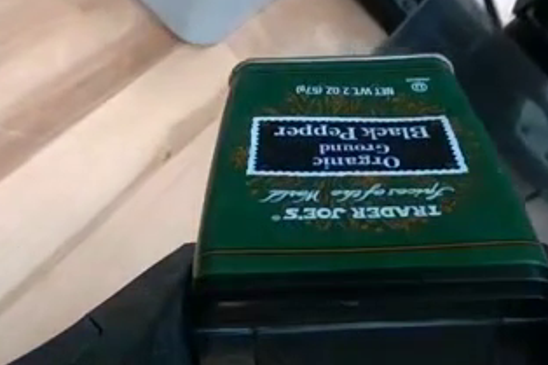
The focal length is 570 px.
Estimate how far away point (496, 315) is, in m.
0.084
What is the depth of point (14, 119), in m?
0.279
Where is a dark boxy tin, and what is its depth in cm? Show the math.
Location: (374, 285)
Opposite edges: (199, 241), (532, 232)
Apparent size = √((532 − 199)² + (241 − 232)²) = 333 px
True size ≈ 5.2 cm
Depth = focal length × true size / apparent size = 570 × 5.2 / 333 = 8.9 cm
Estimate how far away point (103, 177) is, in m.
0.291
